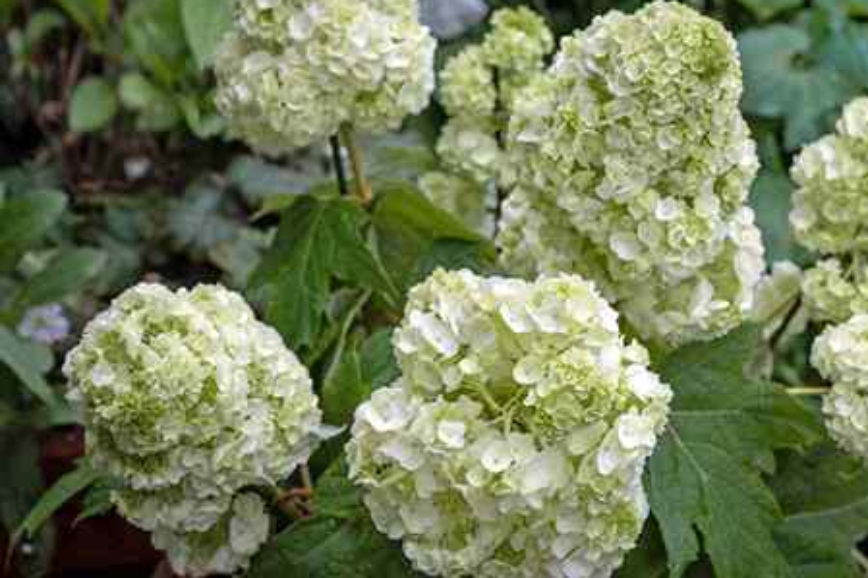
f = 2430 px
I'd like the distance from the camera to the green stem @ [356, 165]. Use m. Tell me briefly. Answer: About 1.51 m from the camera.
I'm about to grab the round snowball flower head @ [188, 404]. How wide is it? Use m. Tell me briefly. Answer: Around 0.12 m, I'd say.
